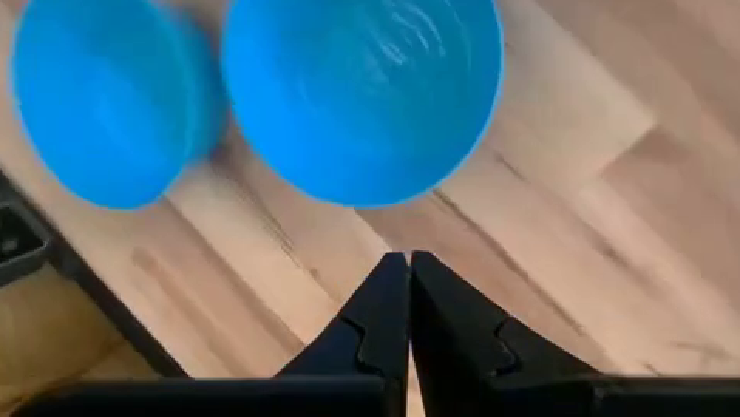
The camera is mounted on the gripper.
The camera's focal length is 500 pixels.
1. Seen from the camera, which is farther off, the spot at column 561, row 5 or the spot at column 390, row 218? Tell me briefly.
The spot at column 390, row 218, I'd say.
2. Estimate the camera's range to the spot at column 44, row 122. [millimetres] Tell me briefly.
278 mm, roughly.
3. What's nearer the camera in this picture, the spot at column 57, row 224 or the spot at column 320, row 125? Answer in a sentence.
The spot at column 320, row 125 is closer to the camera.
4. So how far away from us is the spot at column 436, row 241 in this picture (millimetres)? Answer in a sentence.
The depth is 258 mm.
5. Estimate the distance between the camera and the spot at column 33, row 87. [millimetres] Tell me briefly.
Roughly 272 mm from the viewpoint.
